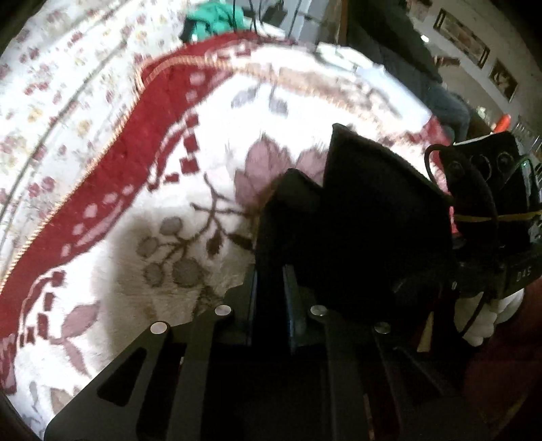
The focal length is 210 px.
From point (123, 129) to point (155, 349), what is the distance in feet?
1.034

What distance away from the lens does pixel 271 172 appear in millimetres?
211

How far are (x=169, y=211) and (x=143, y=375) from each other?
0.593ft

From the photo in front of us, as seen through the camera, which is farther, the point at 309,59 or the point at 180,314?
the point at 309,59

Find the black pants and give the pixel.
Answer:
(365, 210)

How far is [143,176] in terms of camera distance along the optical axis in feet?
0.763

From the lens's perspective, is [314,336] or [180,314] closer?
[314,336]

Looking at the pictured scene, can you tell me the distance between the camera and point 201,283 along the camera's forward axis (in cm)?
15.5

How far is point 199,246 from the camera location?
0.583 ft

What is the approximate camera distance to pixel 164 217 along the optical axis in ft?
0.635

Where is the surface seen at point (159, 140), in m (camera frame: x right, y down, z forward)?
(-0.146, -0.109, 0.239)

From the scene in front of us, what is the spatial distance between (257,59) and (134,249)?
0.999 feet

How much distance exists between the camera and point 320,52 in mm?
284

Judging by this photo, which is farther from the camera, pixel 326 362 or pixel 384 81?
pixel 384 81

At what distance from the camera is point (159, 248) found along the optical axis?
0.169m

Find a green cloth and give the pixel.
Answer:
[216, 20]

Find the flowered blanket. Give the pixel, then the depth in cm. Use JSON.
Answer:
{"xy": [209, 163], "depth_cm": 23.2}

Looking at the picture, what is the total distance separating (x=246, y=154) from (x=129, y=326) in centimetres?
19.8

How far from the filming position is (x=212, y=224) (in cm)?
19.8

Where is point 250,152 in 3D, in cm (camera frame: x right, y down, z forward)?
(-1.9, -7.4, 21.3)
